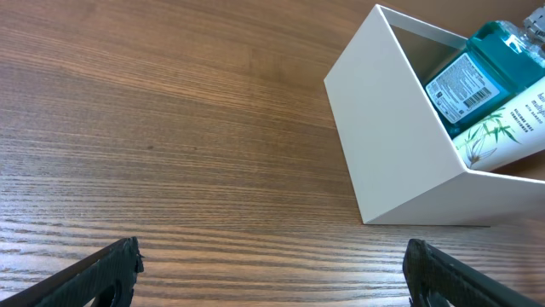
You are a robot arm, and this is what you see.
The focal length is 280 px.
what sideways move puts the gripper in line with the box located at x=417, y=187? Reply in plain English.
10.3 cm right, roughly.
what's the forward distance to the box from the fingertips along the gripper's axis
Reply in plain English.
9.5 cm forward.
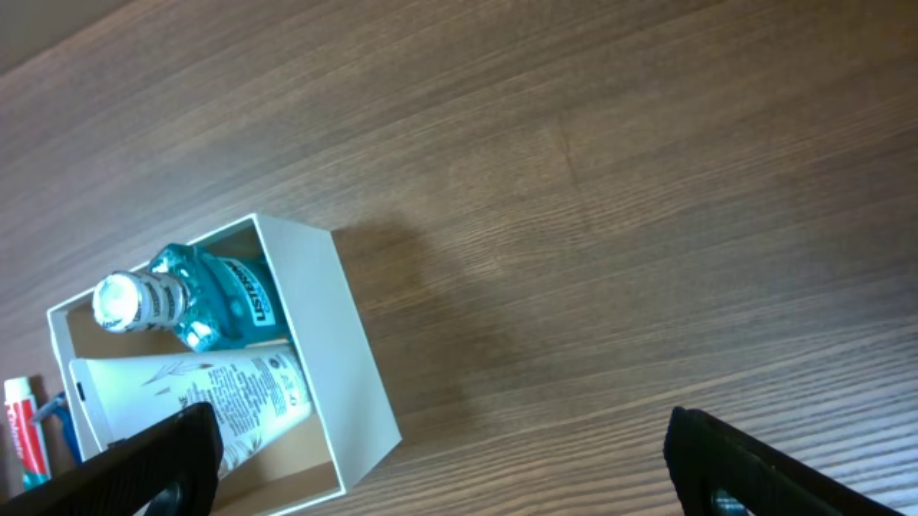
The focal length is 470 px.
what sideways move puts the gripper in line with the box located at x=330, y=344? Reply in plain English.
8.8 cm left, roughly.
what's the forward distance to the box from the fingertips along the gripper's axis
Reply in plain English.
19.6 cm forward.
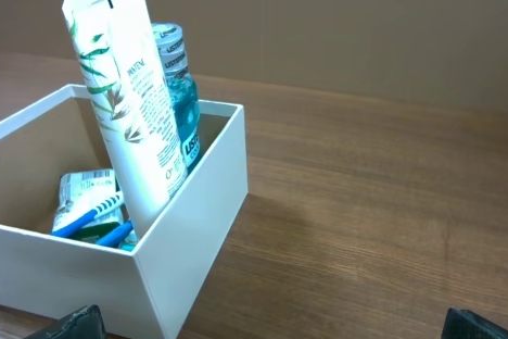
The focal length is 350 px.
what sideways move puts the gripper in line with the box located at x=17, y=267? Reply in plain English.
16.8 cm left, roughly.
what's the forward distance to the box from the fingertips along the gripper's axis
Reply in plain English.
10.8 cm forward.
